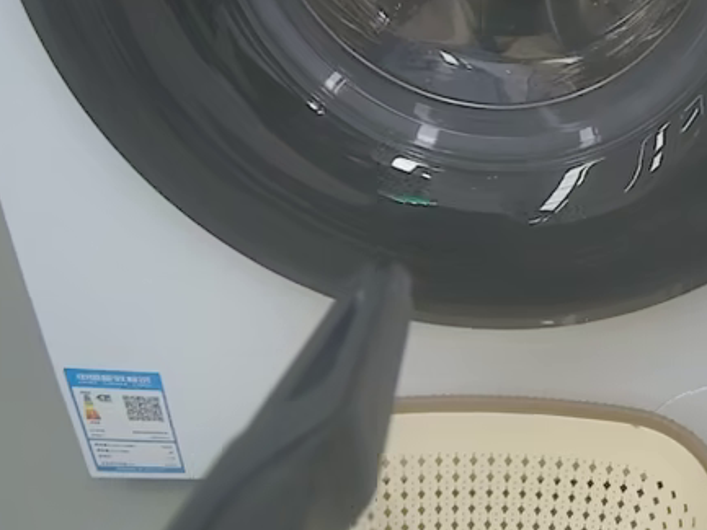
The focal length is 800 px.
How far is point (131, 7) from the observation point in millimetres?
455

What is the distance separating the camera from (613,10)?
17.79 inches

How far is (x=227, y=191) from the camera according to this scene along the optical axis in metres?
0.500

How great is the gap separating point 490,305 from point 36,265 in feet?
0.988

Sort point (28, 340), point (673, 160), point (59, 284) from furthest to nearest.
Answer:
point (28, 340), point (59, 284), point (673, 160)

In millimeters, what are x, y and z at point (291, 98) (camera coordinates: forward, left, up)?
(495, 34, 98)

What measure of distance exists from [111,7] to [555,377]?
1.224 feet

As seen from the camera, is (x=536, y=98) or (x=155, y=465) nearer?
(x=536, y=98)

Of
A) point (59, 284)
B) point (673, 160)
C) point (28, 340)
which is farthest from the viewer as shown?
point (28, 340)

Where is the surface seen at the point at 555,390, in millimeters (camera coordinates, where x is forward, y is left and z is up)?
(591, -150, -97)

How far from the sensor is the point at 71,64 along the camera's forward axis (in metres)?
0.473

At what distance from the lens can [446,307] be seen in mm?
509

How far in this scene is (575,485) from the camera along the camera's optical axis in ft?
1.922

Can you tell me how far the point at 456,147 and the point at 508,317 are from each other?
0.374ft

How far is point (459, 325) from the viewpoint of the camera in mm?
521

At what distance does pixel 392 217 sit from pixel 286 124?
82 mm

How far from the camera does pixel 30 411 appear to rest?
82.1 cm

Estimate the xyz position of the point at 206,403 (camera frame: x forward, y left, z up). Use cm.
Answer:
(64.8, 10.0, -10.1)

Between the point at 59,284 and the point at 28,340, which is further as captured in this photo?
the point at 28,340

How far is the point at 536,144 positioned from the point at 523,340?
147mm

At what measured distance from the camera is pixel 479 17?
0.478m

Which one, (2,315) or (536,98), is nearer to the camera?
(536,98)

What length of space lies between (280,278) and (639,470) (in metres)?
0.286
